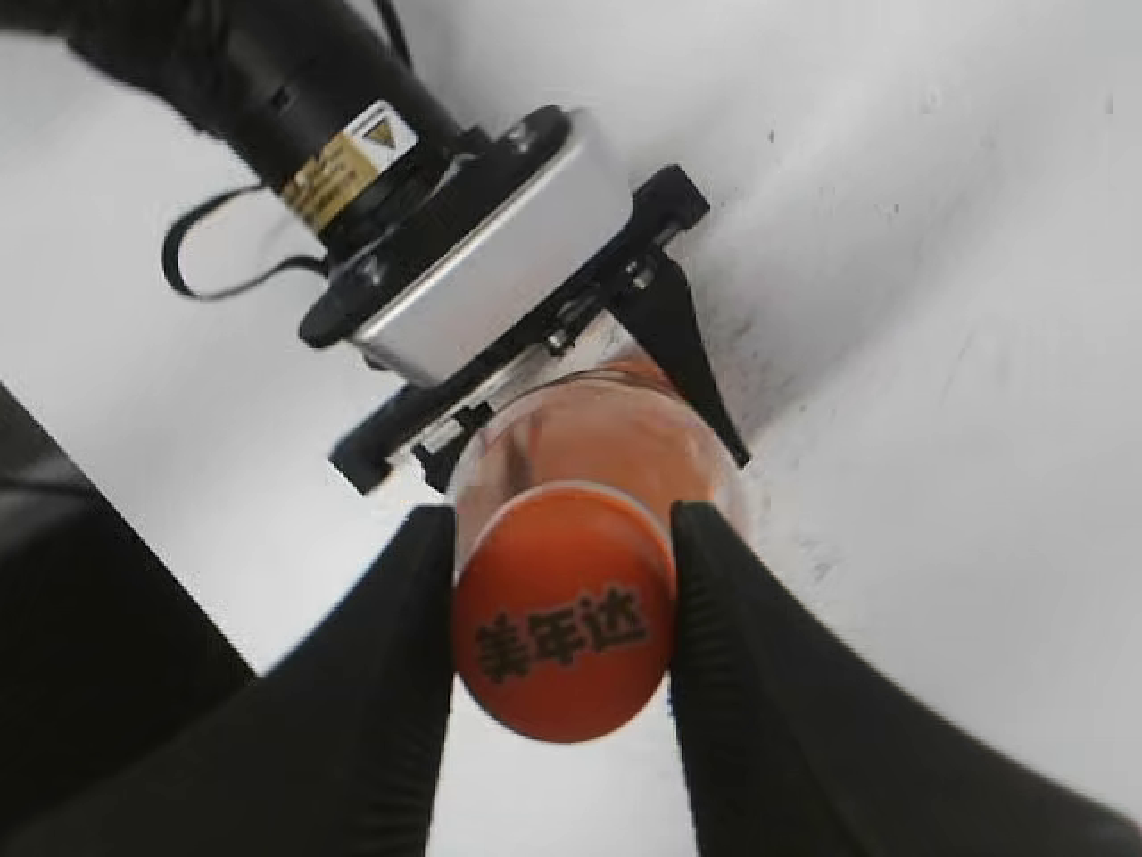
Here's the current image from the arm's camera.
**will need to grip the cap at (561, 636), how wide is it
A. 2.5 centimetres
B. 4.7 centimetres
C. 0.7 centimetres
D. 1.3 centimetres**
A. 2.5 centimetres

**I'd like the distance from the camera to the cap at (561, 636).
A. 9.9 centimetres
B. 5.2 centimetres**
A. 9.9 centimetres

